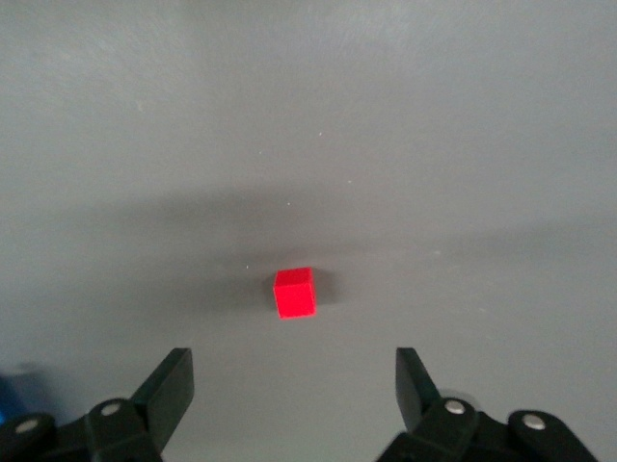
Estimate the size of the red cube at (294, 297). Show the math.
Real size ≈ 4.6 cm
Edges: (291, 270), (297, 316)
Apparent size = √((297 − 291)² + (316 − 270)²) = 46 px
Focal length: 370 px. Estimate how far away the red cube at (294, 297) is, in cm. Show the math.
Depth = focal length × real size ÷ apparent size = 370 × 4.6 ÷ 46 = 37.0 cm
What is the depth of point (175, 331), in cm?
40.2
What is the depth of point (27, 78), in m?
0.31
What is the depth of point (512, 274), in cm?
38.0
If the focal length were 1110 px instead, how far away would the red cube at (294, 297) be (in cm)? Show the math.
Depth = focal length × real size ÷ apparent size = 1110 × 4.6 ÷ 46 = 111.0 cm
